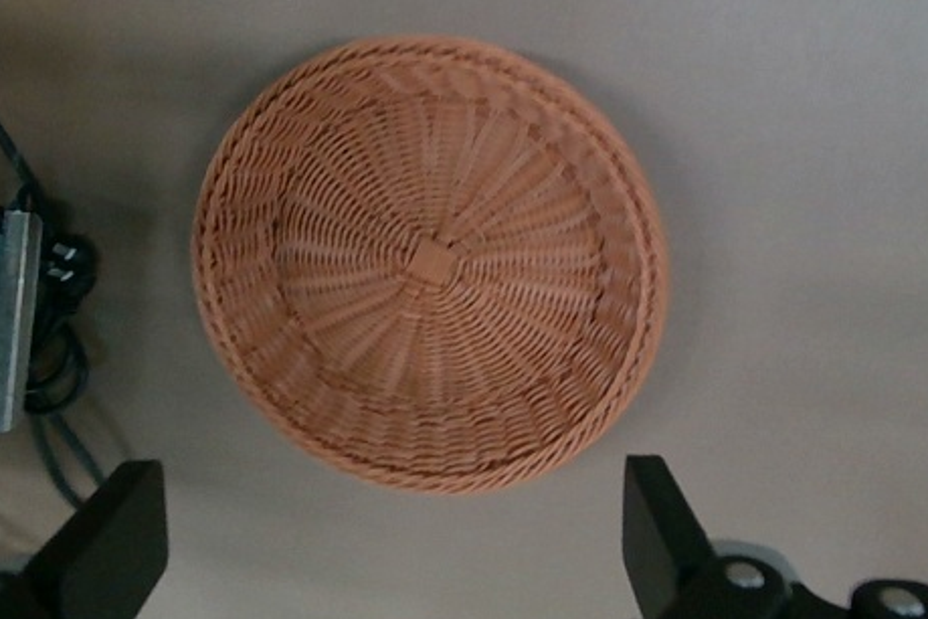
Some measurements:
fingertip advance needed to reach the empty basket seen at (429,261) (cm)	34.9
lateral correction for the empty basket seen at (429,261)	left
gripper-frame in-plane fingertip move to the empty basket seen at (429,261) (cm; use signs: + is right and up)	[-3.4, -4.6]
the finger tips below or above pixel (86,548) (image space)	above
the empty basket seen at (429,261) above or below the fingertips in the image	above
